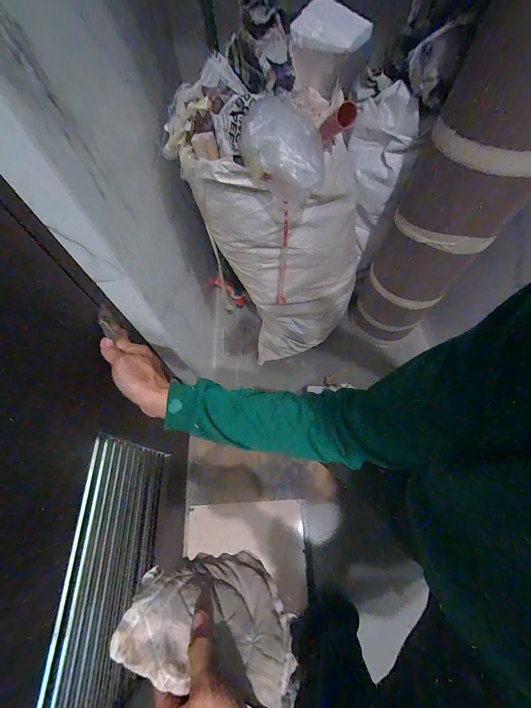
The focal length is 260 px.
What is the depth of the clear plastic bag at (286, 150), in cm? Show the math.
Edge pixels: (279, 96), (279, 180)
Real size ≈ 12.3 cm
Size in the image = 180 − 96 = 84 px
Depth = focal length × real size ÷ size in the image = 260 × 12.3 ÷ 84 = 38.1 cm
